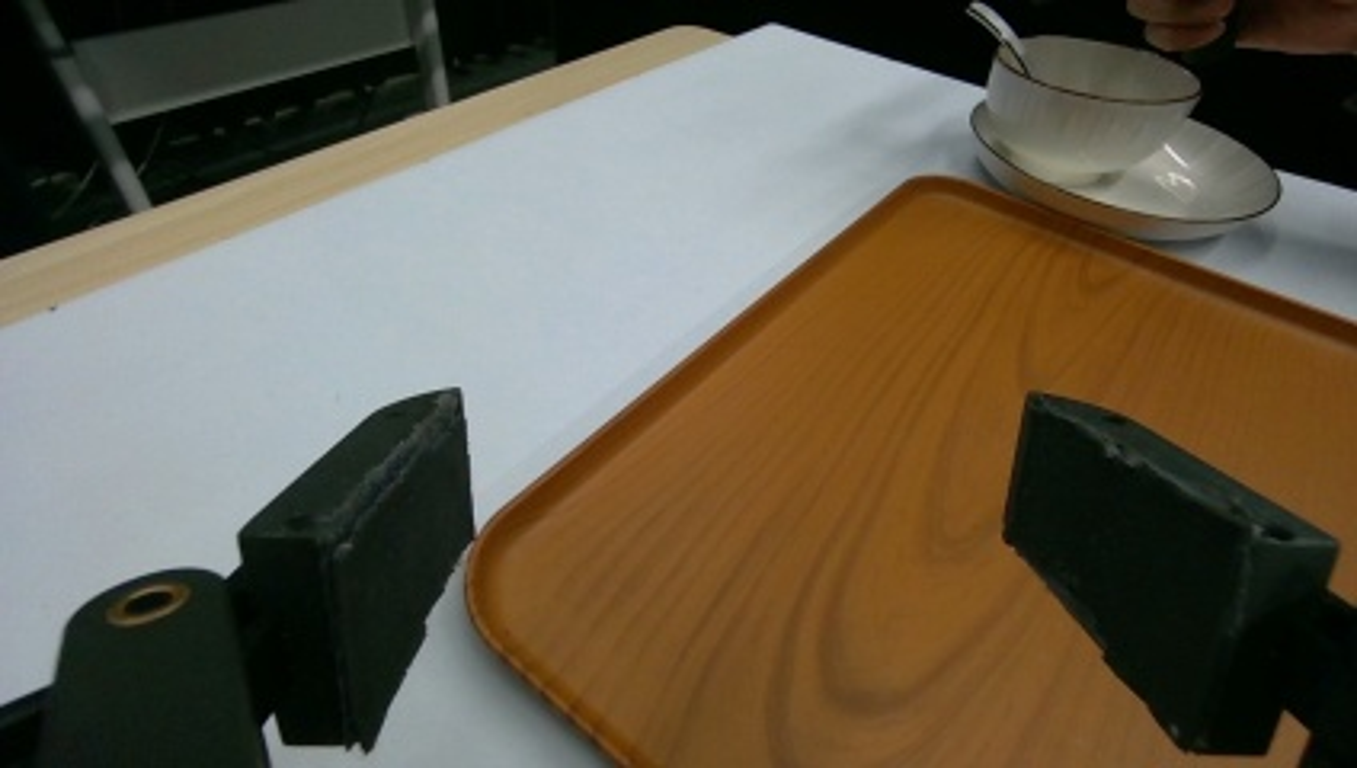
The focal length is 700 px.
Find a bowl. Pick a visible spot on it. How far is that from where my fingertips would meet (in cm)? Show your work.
Where the fingertips would meet: at (738, 430), depth ≈ 11.4 cm
Bowl: at (1086, 113), depth ≈ 38.4 cm
Ahead = object depth - fingertip depth = 38.4 - 11.4 = 27.0 cm
Right of the fingertips ≈ 21.7 cm
Down from the fingertips ≈ -15.8 cm
Straight-line distance = √(ahead² + right² + down²) = √(27.0² + 21.7² + (-15.8)²) = 38.1 cm
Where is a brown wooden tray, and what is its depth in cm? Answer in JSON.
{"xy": [750, 587], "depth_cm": 22.7}
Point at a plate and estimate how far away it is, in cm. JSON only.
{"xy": [1204, 184], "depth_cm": 43.8}
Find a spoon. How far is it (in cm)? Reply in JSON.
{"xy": [1009, 40], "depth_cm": 42.8}
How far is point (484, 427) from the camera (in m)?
0.273
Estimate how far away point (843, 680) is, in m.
0.207
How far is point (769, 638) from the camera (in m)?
0.215
